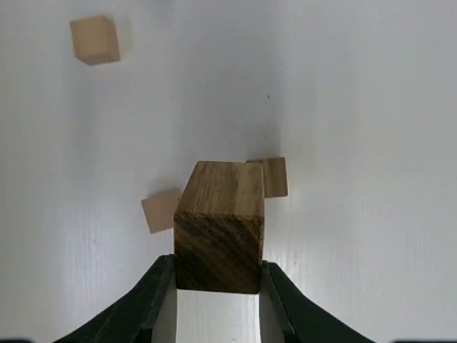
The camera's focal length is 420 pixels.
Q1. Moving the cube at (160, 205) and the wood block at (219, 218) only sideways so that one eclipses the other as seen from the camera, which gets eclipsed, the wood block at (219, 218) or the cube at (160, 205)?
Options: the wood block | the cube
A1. the cube

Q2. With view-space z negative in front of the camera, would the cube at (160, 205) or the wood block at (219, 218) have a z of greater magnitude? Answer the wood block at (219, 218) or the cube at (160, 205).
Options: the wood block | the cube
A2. the cube

